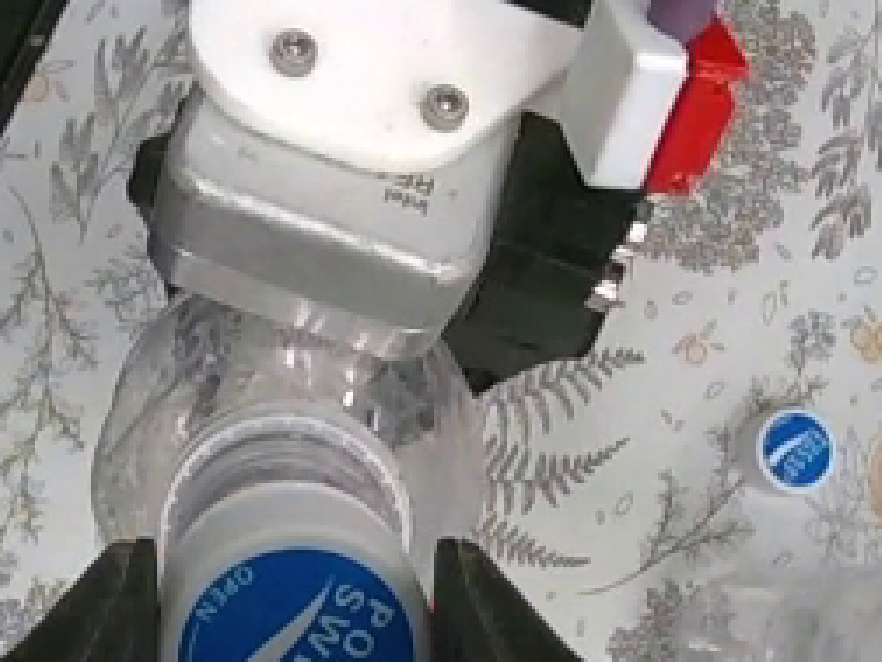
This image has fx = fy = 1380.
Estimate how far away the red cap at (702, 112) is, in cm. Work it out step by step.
Physical size ≈ 2.0 cm
Endpoints: (676, 196), (730, 29)
Apparent size = √((730 - 676)² + (196 - 29)²) = 176 px
Distance from the camera = focal length · physical size / apparent size = 1380 · 2.0 / 176 = 15.7 cm
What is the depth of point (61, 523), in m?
0.436
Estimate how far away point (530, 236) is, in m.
0.175
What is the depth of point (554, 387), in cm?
46.4
